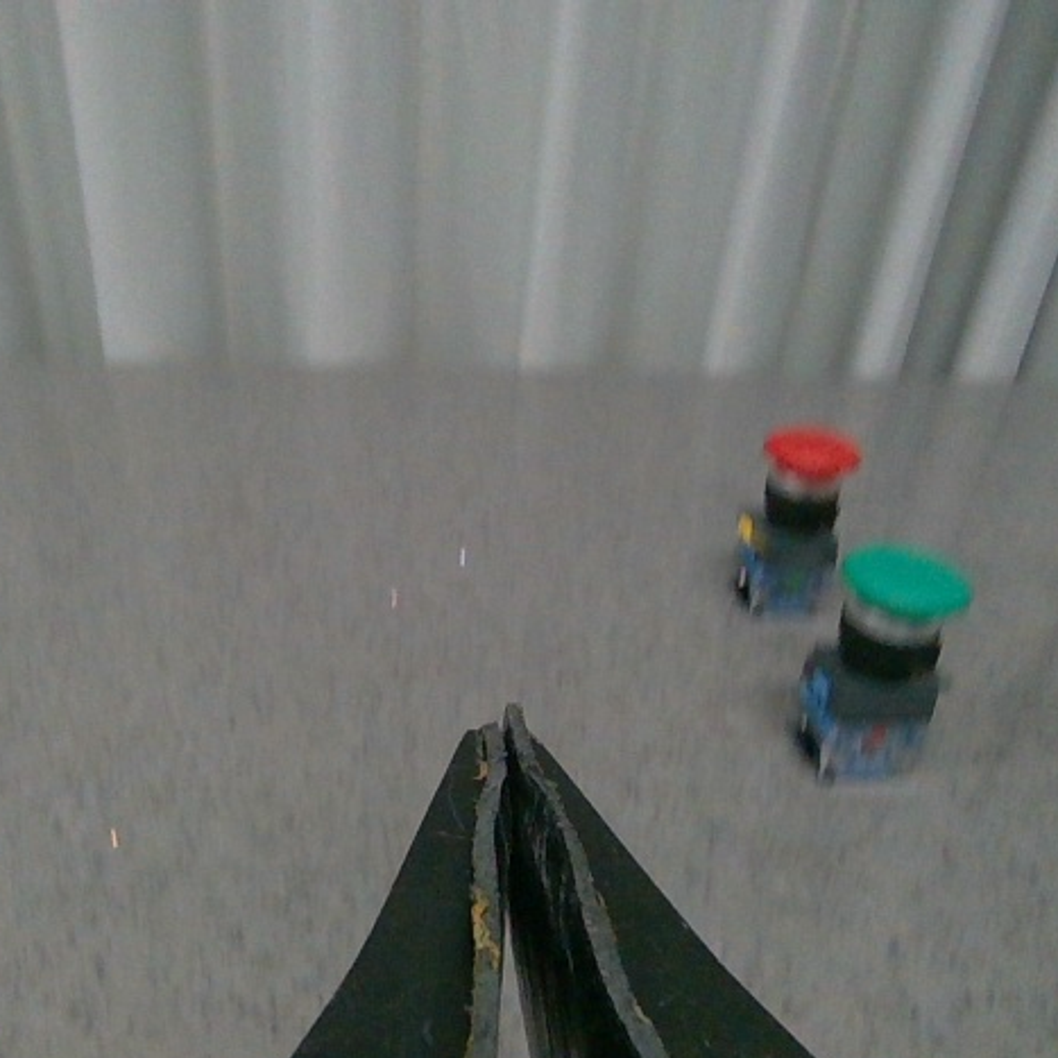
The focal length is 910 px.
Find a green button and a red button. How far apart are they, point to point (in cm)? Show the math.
Green button: pixel (907, 583), depth ≈ 28.0 cm
Red button: pixel (816, 454), depth ≈ 36.4 cm
Offset across the image ≈ 5.1 cm
Depth offset = 36.4 - 28.0 = 8.4 cm
Distance = √(offset across the image² + depth offset²) = √(5.1² + 8.4²) = 9.8 cm
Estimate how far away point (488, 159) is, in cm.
63.1
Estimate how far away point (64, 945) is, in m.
0.249
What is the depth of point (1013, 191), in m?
0.629
